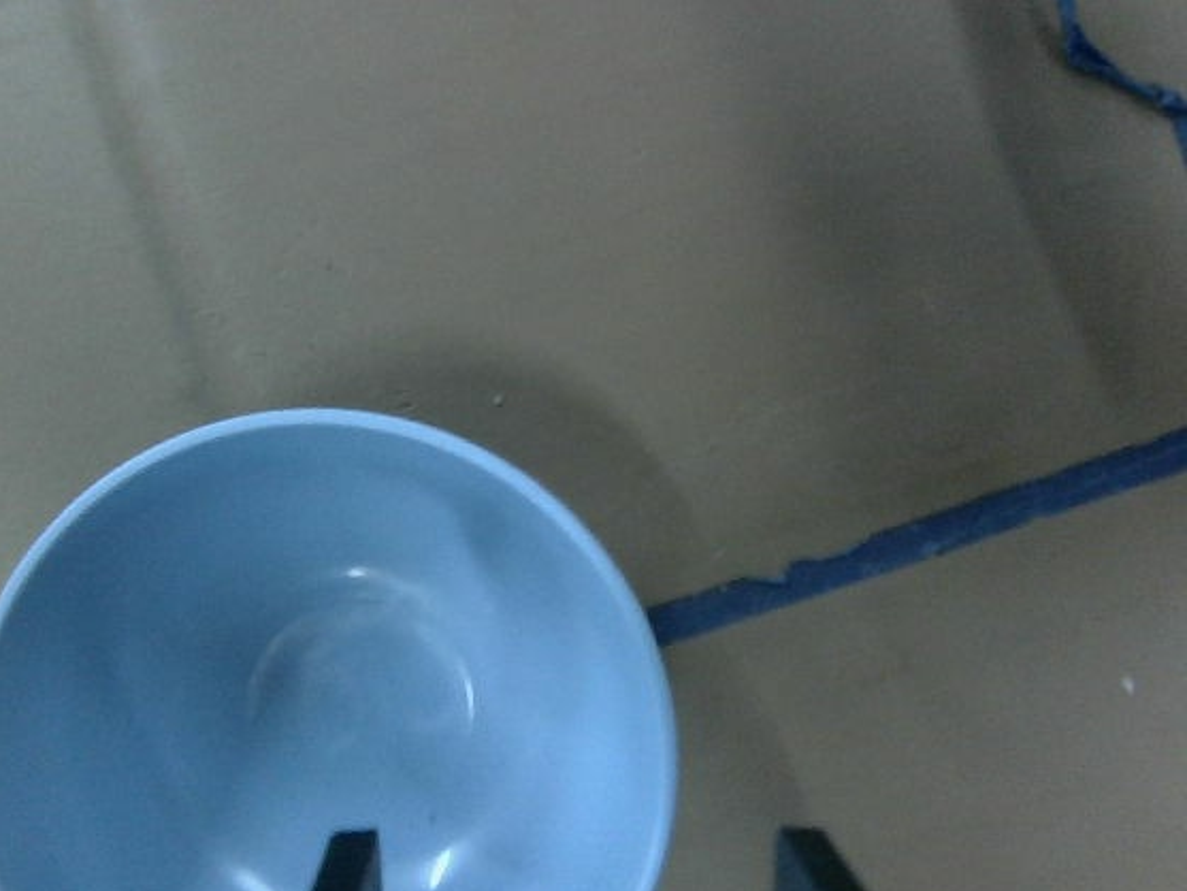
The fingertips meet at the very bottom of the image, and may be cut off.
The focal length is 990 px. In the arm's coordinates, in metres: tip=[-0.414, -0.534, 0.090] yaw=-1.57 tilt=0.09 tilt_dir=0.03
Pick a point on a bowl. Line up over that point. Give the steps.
Bowl: at (314, 702)
Spot straight below the gripper: (567, 766)
Offset right in the picture ≈ -0.060 m
Offset up in the picture ≈ 0.011 m
Picture right, in the arm's axes = (cos(yaw), sin(yaw)) = (cos(-1.57), sin(-1.57)) = (0.001, -1.000)
Picture up, in the arm's axes = (-sin(yaw), cos(yaw)) = (1.000, 0.001)
Move = offset right * picture right + offset up * picture up = -0.060 * (0.001, -1.000) + 0.011 * (1.000, 0.001) = (0.011, 0.060) m
New position = tip + move = (-0.414, -0.534) + (0.011, 0.060) = (-0.403, -0.474) m
Length of the move = sqrt(0.011^2 + 0.060^2) = 0.061 m
Lined up before moving (within 0.02 m)? 0.061 >= 0.02, so no
